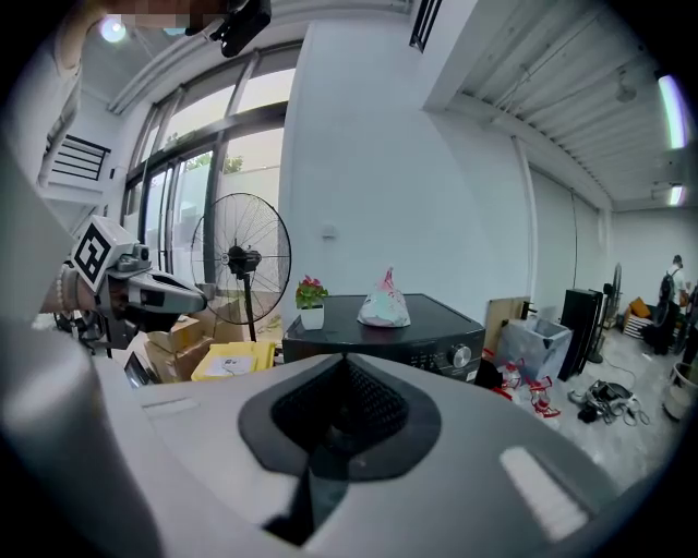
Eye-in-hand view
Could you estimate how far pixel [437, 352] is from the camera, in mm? Around 378 mm.
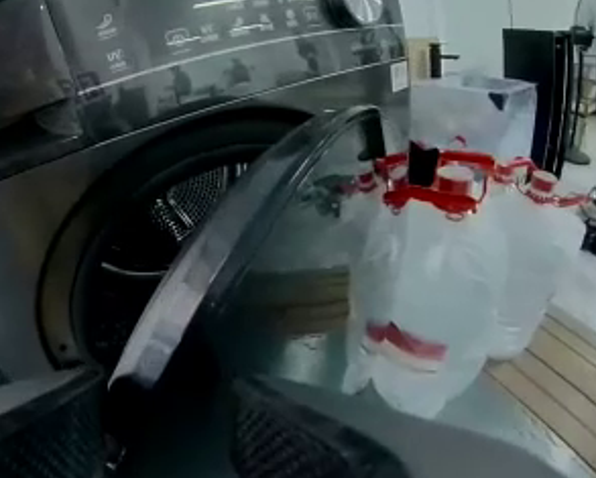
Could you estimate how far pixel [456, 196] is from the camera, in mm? Around 482 mm.
